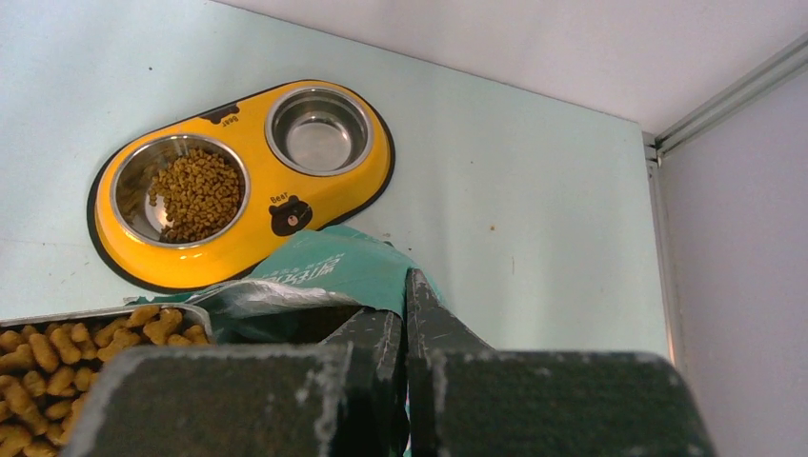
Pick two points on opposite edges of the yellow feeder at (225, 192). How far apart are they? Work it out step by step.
True size ≈ 37.0 cm
Endpoints: (93, 241), (388, 133)
Size in the image = √((388 − 93)² + (241 − 133)²) = 314 px
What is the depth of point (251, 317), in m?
0.128
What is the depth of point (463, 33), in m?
0.607
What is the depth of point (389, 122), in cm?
59.9
